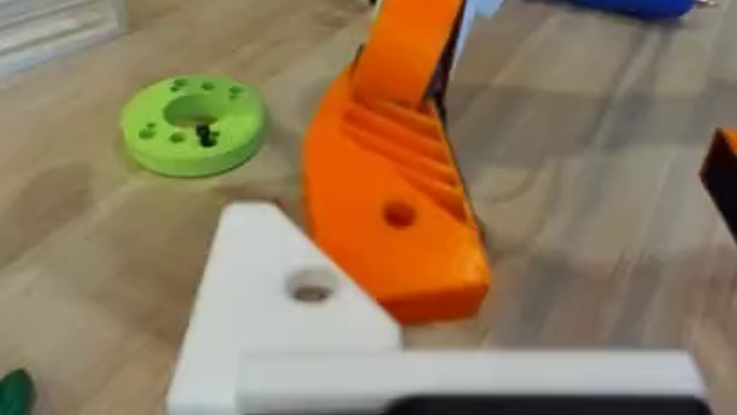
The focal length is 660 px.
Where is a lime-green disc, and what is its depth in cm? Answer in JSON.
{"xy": [195, 116], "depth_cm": 44.0}
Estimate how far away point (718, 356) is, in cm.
33.4
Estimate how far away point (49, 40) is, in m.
0.484
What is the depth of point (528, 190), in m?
0.420
